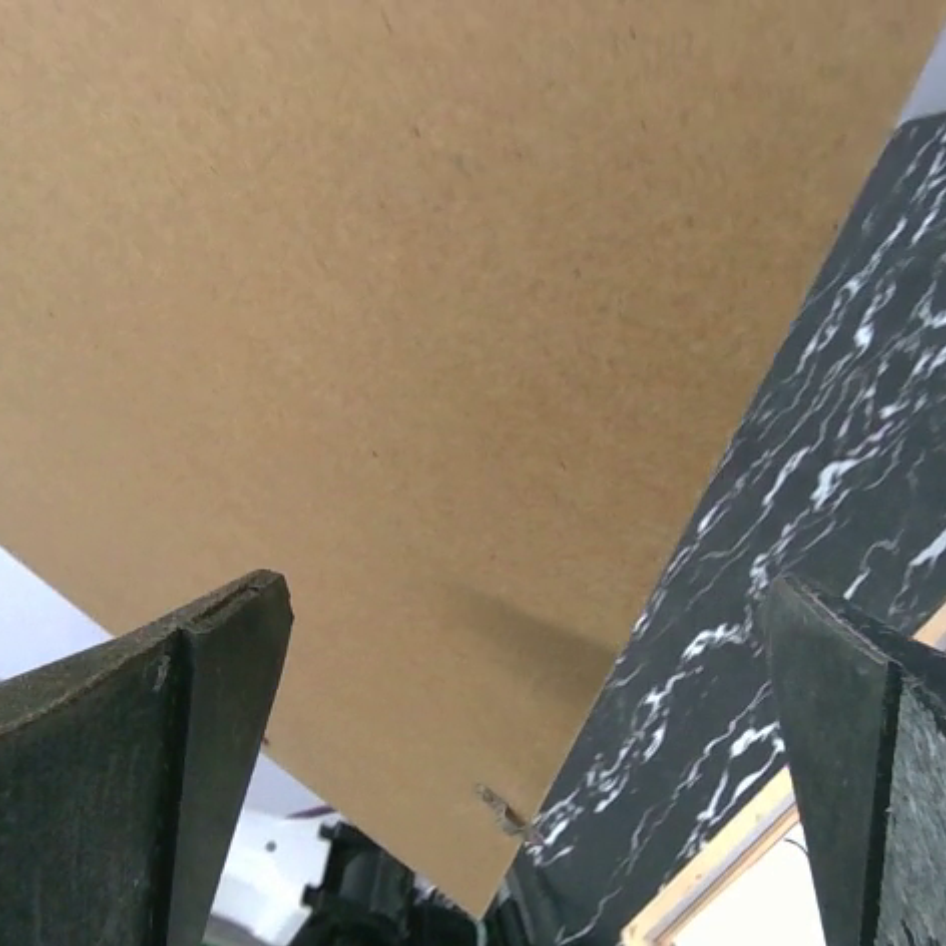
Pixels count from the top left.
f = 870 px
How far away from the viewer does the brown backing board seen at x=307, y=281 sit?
Close to 13.8 centimetres.
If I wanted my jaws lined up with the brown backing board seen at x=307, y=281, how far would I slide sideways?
My estimate is 3.3 centimetres to the left.
